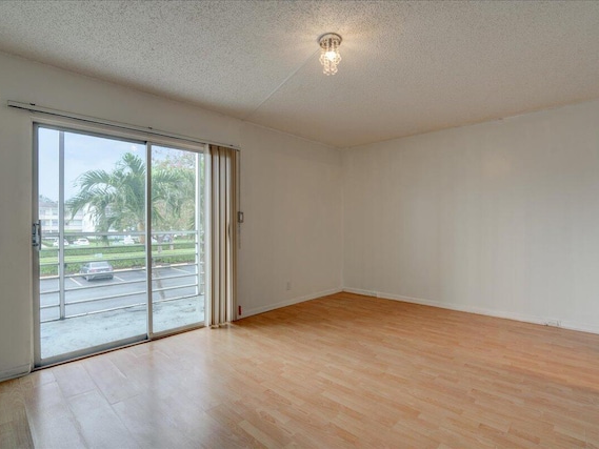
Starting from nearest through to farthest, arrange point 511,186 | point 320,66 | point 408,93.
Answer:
point 320,66, point 408,93, point 511,186

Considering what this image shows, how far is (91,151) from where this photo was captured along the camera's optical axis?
10.9ft

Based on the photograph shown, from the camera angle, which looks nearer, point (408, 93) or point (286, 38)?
point (286, 38)

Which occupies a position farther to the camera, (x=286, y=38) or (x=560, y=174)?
(x=560, y=174)

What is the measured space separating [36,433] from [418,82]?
4119 mm

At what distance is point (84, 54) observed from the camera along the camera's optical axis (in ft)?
8.71

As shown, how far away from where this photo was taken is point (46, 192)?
300cm

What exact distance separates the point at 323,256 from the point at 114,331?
3314 millimetres

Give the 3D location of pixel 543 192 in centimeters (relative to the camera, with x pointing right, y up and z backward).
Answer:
(314, 41, -375)

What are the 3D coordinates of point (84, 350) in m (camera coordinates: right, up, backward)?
(-2.13, -1.26, -3.12)

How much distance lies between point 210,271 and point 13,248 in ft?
5.96

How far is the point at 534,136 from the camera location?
149 inches

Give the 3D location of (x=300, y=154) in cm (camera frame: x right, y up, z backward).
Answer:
(3, 120, -515)

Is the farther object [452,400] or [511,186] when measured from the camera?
[511,186]

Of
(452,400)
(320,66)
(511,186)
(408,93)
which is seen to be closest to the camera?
(452,400)

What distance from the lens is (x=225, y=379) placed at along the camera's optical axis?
8.36ft

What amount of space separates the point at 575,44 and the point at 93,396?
4687 millimetres

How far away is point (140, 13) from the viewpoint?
2134 mm

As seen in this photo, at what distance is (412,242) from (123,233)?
4131 mm

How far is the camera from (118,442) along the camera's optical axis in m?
1.84

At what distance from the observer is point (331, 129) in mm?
4724

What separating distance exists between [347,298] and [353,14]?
4.28m

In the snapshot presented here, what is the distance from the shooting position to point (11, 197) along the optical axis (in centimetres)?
268
